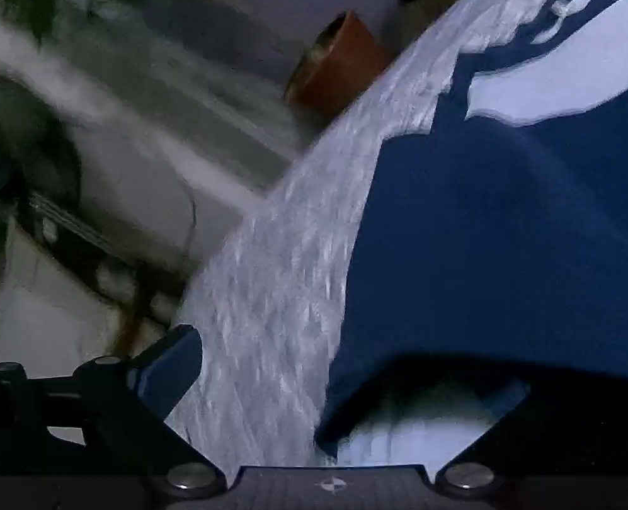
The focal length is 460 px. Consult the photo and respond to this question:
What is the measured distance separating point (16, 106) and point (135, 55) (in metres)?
0.30

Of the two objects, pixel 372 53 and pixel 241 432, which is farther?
pixel 372 53

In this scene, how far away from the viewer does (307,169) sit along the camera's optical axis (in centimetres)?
46.9

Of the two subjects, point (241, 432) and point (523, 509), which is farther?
point (241, 432)

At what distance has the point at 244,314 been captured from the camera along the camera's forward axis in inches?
16.63

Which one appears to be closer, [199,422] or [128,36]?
[199,422]

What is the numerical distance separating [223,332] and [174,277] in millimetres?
751

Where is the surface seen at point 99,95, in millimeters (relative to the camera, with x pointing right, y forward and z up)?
(-516, 1008, 374)

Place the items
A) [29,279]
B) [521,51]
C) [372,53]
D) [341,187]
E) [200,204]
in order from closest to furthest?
[521,51] < [341,187] < [372,53] < [200,204] < [29,279]

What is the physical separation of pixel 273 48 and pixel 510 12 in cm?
105.2

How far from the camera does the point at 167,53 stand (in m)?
0.99

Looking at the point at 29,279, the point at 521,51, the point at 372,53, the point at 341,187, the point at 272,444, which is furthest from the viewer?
the point at 29,279

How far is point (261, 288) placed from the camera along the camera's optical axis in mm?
421

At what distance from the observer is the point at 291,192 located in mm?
475

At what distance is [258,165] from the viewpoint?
43.38 inches

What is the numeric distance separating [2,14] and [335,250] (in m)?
1.14

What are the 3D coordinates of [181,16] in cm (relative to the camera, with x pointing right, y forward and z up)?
(-37.1, 115.2, 65.0)

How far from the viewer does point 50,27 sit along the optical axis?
0.76 m

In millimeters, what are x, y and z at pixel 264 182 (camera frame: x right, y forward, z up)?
(-120, 1140, 176)

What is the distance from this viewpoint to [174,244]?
122.9 cm

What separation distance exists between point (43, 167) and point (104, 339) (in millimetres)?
524

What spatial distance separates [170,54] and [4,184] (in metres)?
0.49

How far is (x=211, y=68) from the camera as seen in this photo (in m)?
1.04
